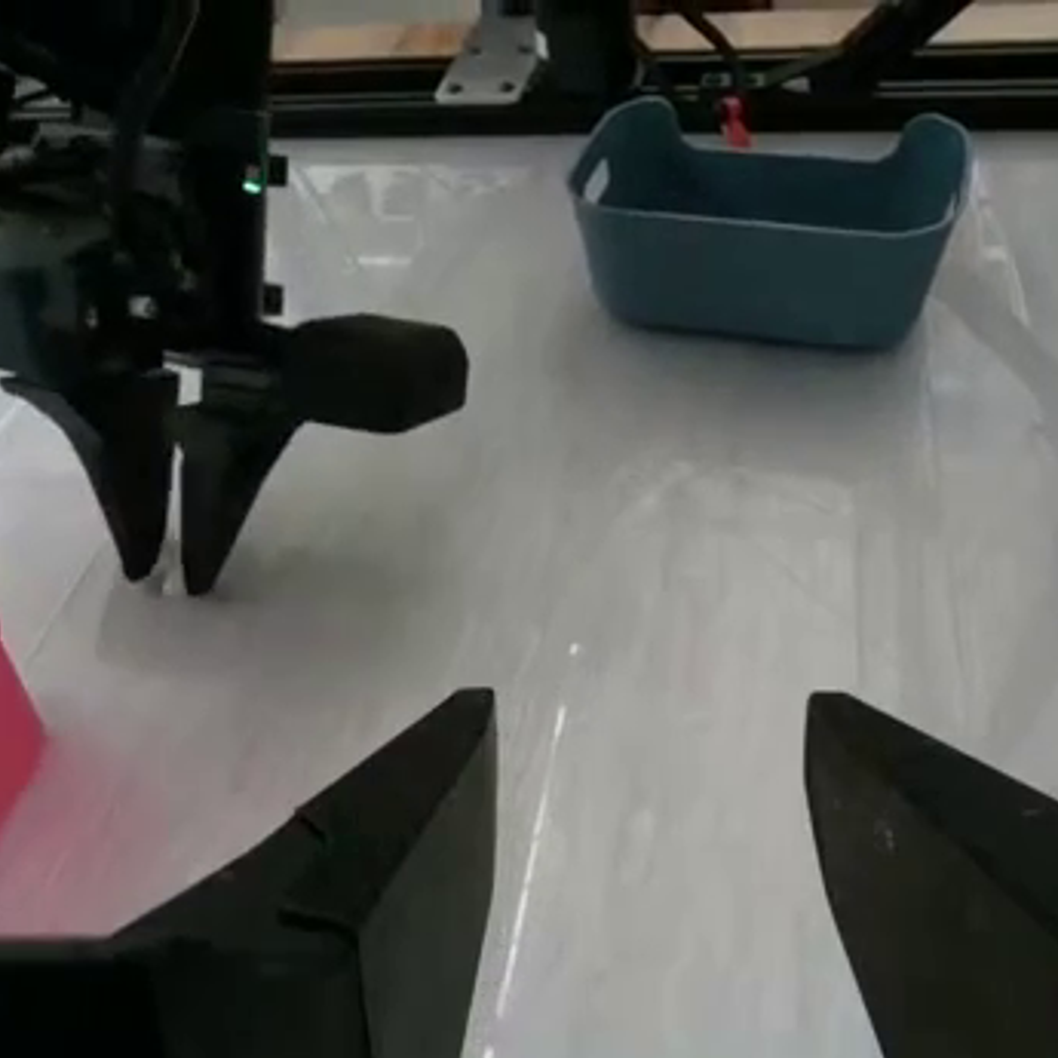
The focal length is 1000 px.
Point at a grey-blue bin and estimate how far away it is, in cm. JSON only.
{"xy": [771, 246], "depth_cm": 37.0}
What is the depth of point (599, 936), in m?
0.26
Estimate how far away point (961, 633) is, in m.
0.31
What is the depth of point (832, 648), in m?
0.31
